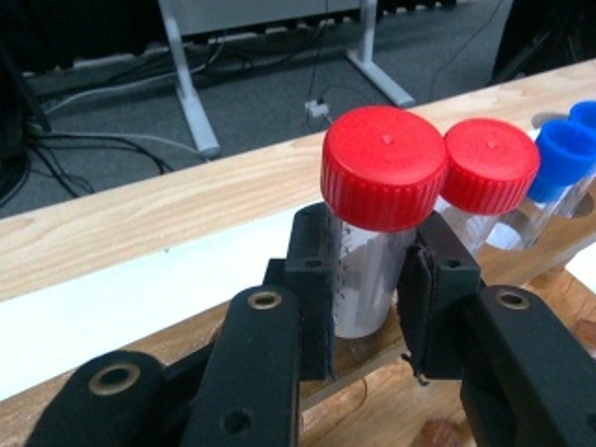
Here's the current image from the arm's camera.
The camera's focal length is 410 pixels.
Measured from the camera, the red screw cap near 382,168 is 5.9 centimeters away.
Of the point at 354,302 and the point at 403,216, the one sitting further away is the point at 354,302.
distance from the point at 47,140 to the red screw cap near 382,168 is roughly 164.9 centimeters
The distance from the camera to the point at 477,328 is 6.6 centimeters.
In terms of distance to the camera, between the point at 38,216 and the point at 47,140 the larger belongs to the point at 47,140.
